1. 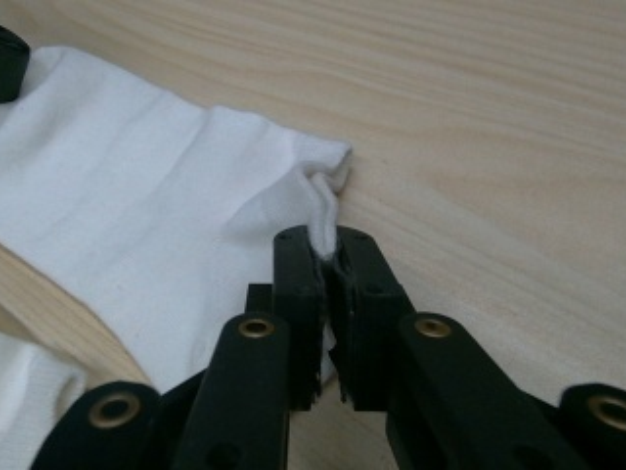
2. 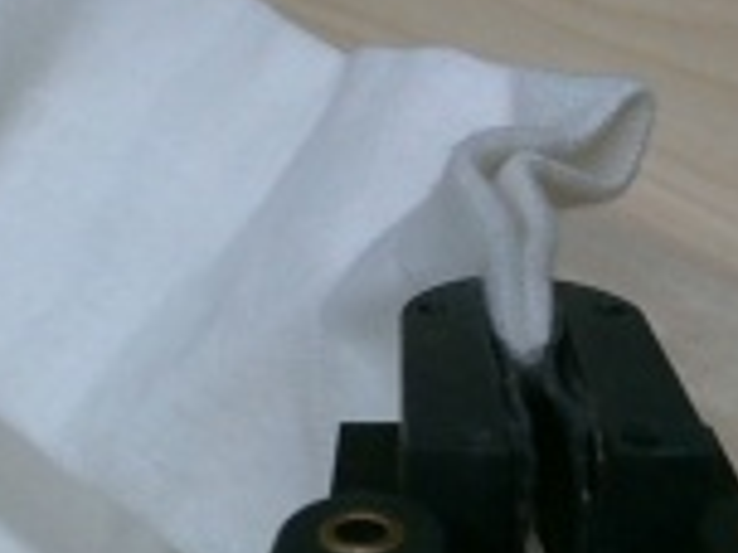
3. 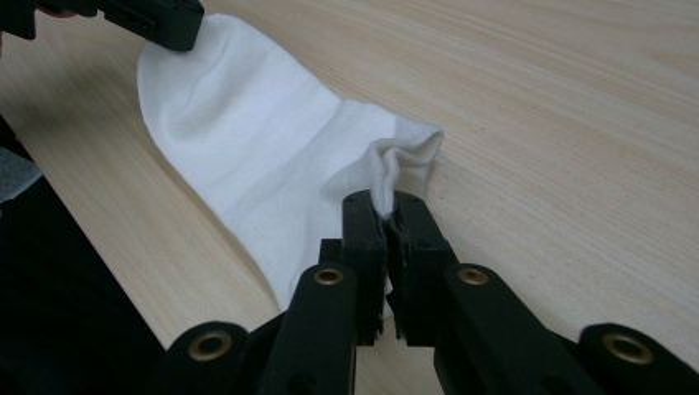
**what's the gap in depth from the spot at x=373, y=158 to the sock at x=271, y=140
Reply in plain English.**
Relative to the camera, the sock at x=271, y=140 is deeper than the spot at x=373, y=158 by 7.1 centimeters.

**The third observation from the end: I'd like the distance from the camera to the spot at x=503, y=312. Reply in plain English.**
From the lens, the spot at x=503, y=312 is about 11.4 centimeters away.

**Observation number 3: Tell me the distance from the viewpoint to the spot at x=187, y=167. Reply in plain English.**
The spot at x=187, y=167 is at a depth of 18.0 centimeters.

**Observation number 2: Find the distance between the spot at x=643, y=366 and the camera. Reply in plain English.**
The distance between the camera and the spot at x=643, y=366 comes out to 8.6 centimeters.

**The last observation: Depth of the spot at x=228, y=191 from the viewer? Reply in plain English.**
Measured from the camera, the spot at x=228, y=191 is 17.3 centimeters away.

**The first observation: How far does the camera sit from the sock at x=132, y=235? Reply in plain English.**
As far as I can tell, the sock at x=132, y=235 is 12.0 centimeters from the camera.

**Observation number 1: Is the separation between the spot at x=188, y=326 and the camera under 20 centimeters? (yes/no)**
Yes.

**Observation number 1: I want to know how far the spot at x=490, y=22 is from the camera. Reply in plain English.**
The spot at x=490, y=22 has a depth from the camera of 16.9 centimeters.

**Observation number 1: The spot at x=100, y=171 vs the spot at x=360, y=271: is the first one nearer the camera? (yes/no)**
No.

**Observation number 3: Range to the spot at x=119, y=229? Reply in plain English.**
The z-distance from the camera to the spot at x=119, y=229 is 17.7 centimeters.

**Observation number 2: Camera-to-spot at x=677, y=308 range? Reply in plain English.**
Measured from the camera, the spot at x=677, y=308 is 18.1 centimeters away.

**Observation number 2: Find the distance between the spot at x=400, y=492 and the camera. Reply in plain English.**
The spot at x=400, y=492 is at a depth of 7.7 centimeters.

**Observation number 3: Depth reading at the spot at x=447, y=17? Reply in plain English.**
Seen from the camera, the spot at x=447, y=17 lies at a depth of 20.5 centimeters.

